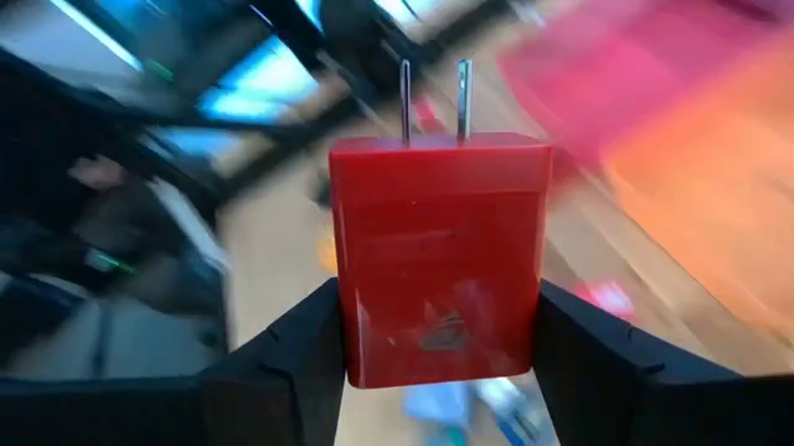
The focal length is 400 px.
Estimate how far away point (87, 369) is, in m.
2.014
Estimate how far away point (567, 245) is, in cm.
40.2
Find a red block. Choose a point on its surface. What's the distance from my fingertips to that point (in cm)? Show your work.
Where the fingertips would meet: pixel (443, 291), depth ≈ 10.9 cm
Red block: pixel (437, 253), depth ≈ 8.3 cm
Forward = object depth - fingertip depth = 8.3 - 10.9 = -2.6 cm
Right of the fingertips ≈ -0.4 cm
Down from the fingertips ≈ -1.2 cm
Total distance = √(forward² + right² + down²) = √((-2.6)² + (-0.4)² + (-1.2)²) = 2.9 cm
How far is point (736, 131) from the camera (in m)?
0.383
